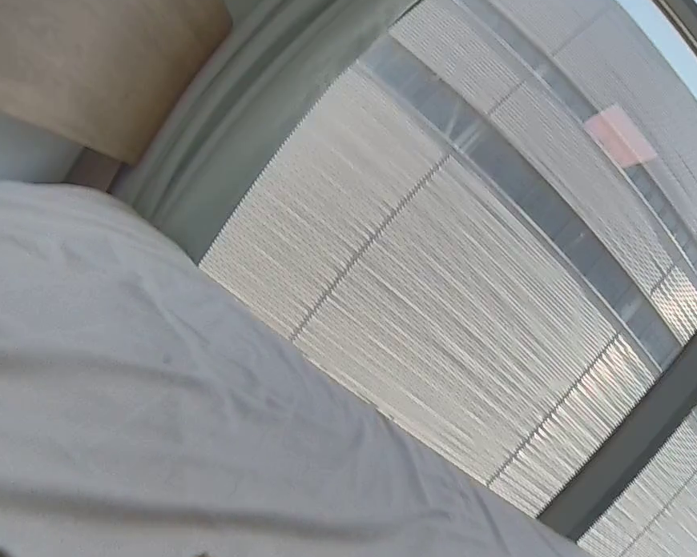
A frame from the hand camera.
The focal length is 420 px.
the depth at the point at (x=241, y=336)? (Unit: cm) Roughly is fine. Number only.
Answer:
78
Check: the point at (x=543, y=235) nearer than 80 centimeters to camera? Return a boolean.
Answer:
False
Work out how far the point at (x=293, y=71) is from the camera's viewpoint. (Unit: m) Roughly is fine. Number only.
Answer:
0.93
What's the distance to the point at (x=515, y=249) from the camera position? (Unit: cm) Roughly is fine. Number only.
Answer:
113
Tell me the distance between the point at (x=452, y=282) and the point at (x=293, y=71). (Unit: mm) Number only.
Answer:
646
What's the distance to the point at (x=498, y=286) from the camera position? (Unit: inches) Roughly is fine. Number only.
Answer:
45
